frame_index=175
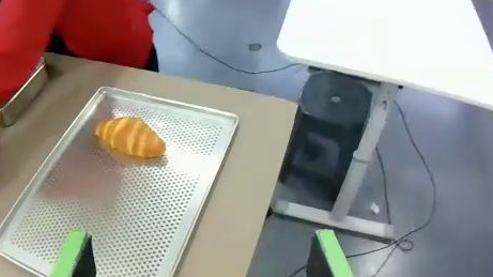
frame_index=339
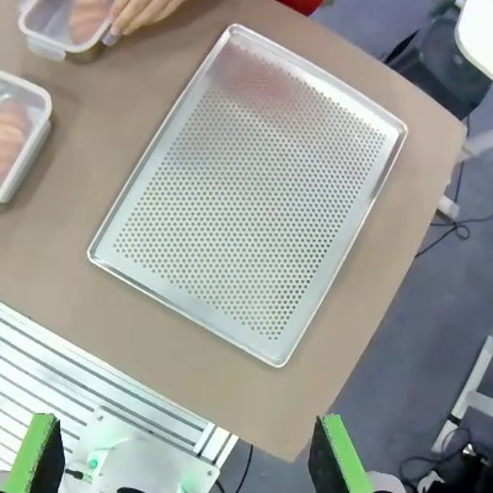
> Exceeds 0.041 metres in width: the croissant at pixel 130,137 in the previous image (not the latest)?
yes
